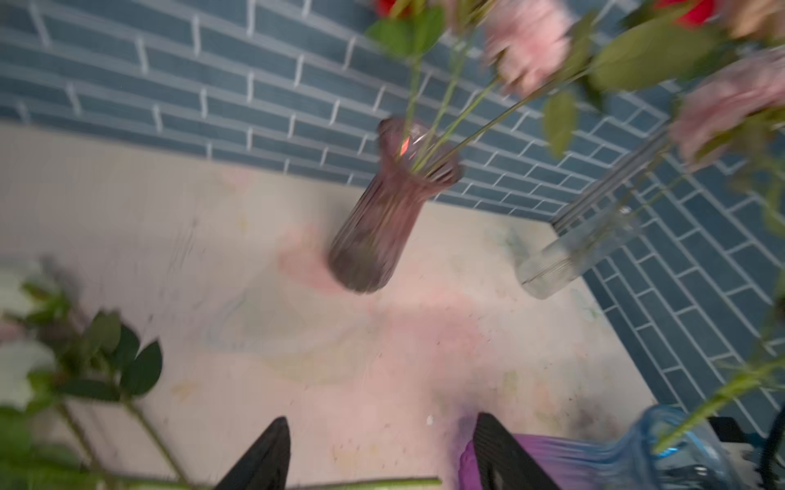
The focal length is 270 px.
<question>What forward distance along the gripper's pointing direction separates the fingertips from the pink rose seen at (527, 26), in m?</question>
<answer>0.224 metres</answer>
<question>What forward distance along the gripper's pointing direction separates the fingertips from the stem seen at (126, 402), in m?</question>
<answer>0.114 metres</answer>
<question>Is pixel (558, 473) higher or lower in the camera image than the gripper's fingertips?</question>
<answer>lower</answer>
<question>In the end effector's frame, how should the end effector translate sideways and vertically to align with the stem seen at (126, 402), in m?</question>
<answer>0.244 metres left, then 0.140 metres down</answer>
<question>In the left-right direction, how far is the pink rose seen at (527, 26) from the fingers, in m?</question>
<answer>0.120 metres right</answer>
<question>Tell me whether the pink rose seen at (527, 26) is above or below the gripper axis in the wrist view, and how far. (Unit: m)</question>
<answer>0.149 metres up</answer>
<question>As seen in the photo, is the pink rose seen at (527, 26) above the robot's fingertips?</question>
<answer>yes</answer>
